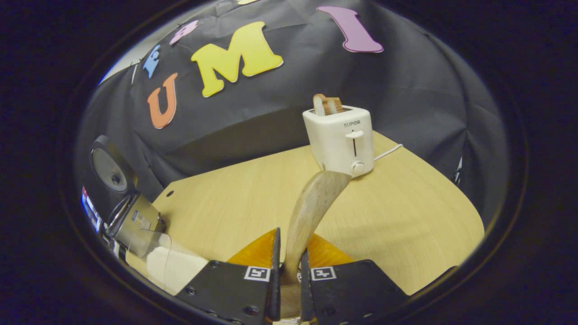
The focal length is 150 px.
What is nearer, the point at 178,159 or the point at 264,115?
the point at 264,115

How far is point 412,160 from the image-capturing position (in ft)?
0.959

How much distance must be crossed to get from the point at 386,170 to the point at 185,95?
0.823 metres

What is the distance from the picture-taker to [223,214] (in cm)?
35.1

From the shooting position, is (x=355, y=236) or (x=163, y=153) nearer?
(x=355, y=236)

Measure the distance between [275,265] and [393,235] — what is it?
20.0cm

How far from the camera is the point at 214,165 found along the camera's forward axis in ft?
2.207

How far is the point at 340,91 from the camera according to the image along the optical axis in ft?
1.297

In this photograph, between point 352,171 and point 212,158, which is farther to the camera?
point 212,158

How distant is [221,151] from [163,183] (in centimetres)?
74.5

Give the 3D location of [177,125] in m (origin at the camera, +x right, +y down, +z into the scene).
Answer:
(-0.551, -0.288, 0.551)

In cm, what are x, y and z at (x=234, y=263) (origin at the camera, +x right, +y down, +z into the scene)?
(-3.6, 6.8, 8.0)

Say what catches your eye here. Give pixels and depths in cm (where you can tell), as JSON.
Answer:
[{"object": "toaster", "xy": [341, 140], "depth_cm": 25.9}, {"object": "wooden spoon", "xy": [314, 205]}, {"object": "table", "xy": [216, 203], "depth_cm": 40.3}]

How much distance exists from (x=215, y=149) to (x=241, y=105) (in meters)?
0.262

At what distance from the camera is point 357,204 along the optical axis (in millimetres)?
254

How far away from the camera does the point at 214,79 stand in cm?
40.9

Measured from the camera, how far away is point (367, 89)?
36.8 centimetres

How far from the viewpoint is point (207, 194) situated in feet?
1.526
